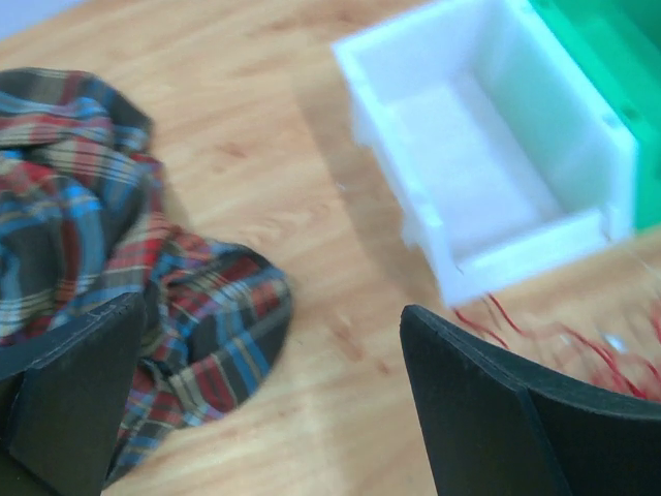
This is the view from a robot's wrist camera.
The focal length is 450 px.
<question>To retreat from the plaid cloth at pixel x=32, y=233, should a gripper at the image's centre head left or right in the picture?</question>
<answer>right</answer>
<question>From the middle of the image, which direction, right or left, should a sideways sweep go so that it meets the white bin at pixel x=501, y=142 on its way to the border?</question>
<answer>right</answer>
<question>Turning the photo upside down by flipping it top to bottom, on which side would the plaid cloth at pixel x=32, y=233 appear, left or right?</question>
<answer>left</answer>
